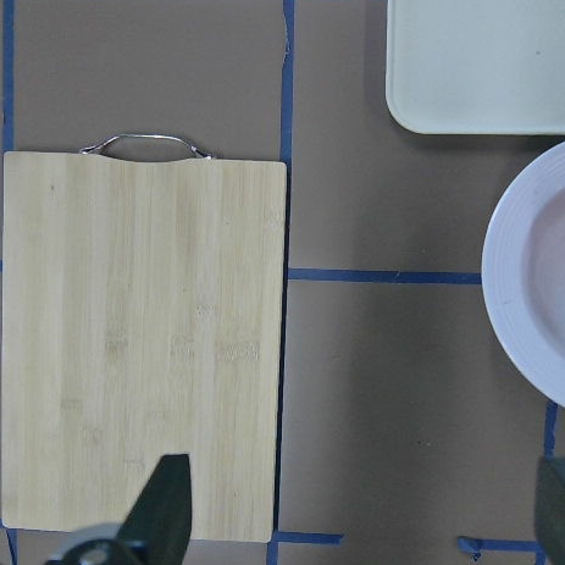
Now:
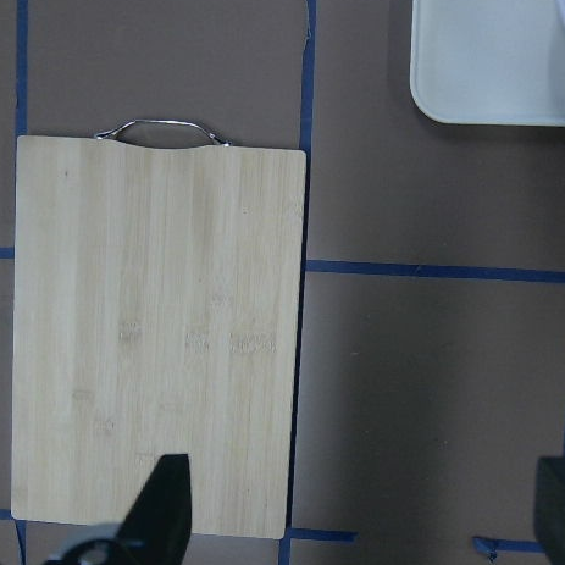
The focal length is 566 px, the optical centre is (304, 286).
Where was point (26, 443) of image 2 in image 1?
[16, 452]
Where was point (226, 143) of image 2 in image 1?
[208, 156]
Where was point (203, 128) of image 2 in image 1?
[185, 142]
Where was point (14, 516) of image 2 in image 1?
[4, 525]
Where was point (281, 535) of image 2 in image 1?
[268, 538]
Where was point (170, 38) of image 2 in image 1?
[152, 54]
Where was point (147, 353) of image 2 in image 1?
[133, 362]
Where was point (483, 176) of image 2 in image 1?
[459, 184]
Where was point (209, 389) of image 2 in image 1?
[195, 397]
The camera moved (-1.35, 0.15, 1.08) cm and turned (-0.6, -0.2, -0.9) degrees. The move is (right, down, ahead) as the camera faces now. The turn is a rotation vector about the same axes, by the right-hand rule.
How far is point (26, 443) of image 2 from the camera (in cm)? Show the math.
Match in image 1: (16, 452)
Lens distortion: small
Corrected for the turn = (16, 452) rotated by (0.6, 0.2, 0.9) degrees = (17, 441)
Parallax in x = 17 - 26 = -9 px, too small to triangulate
Estimated depth ≈ 49.4 cm
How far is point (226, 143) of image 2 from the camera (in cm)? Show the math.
Match in image 1: (208, 156)
Lens distortion: small
Corrected for the turn = (208, 156) rotated by (0.6, 0.2, 0.9) degrees = (212, 148)
Parallax in x = 212 - 226 = -14 px
Pixels from centre = 212 - 304 = -92 px
Depth = (focal length · move right - pixels from centre · move ahead) / parallax = (566 · (-1.35) - (-92) · 1.08) / (-14) = (-764.1 - (-99.36)) / (-14) = -664.74 / (-14) = 47.5 cm
